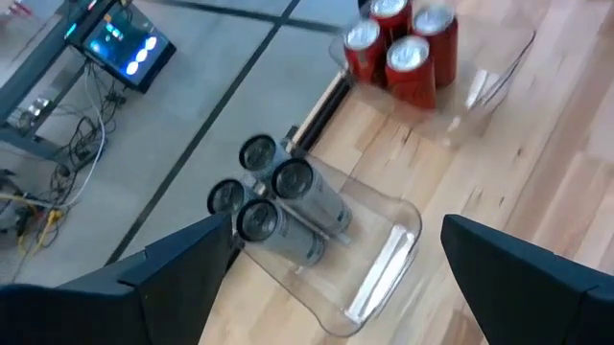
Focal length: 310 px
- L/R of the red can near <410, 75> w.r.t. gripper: right
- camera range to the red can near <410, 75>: 42 cm
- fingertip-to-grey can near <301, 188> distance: 25 cm
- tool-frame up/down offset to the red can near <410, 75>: 4 cm up
